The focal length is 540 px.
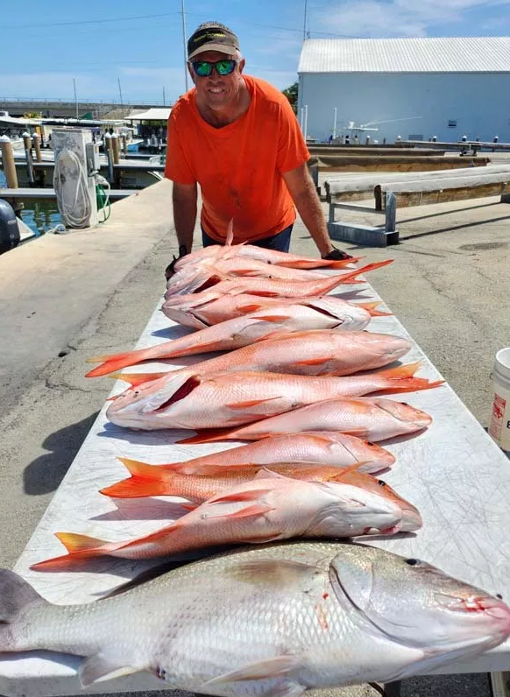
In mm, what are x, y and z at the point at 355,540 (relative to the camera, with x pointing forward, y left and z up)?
(1451, -268, -514)

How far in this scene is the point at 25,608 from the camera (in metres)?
1.26

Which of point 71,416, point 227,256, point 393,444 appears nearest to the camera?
point 393,444

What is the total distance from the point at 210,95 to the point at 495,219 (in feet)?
30.6

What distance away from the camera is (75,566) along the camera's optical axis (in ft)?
4.70

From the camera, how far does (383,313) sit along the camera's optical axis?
2876mm

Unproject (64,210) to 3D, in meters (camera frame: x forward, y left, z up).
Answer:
(11.25, 3.95, 2.86)

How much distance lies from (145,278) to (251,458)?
21.4 feet

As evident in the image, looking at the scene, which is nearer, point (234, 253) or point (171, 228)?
point (234, 253)

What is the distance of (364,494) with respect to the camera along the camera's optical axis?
140cm

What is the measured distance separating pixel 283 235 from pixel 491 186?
7.39 metres

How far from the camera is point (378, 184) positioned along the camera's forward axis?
855 centimetres

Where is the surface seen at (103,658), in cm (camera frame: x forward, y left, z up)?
(120, 33, -68)

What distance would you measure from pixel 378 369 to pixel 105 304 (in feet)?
16.7

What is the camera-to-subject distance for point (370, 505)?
4.57 ft

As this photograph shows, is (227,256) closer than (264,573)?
No

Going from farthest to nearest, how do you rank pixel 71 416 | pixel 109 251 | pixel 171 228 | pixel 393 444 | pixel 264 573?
1. pixel 171 228
2. pixel 109 251
3. pixel 71 416
4. pixel 393 444
5. pixel 264 573

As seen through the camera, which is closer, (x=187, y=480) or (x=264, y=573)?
(x=264, y=573)

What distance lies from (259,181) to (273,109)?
44 centimetres

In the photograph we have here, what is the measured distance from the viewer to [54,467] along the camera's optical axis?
12.0 feet

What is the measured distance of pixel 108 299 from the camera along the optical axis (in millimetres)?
6966

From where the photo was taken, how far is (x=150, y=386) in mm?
1995

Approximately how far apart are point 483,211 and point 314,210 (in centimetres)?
956
